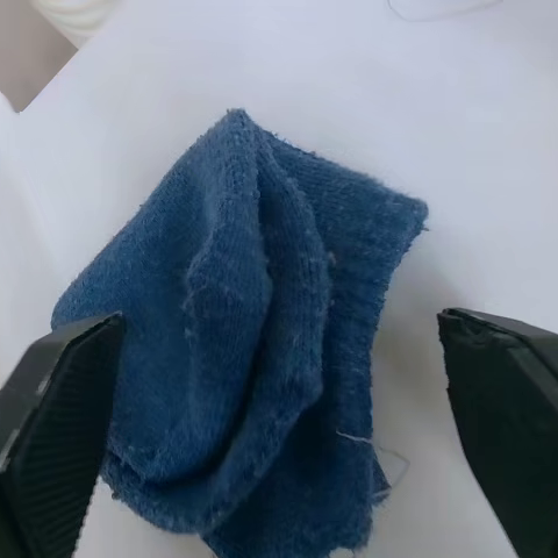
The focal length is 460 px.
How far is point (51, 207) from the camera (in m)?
0.233
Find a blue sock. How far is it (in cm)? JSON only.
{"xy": [243, 337], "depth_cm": 9.4}
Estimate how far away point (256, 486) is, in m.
0.099
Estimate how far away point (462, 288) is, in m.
0.118
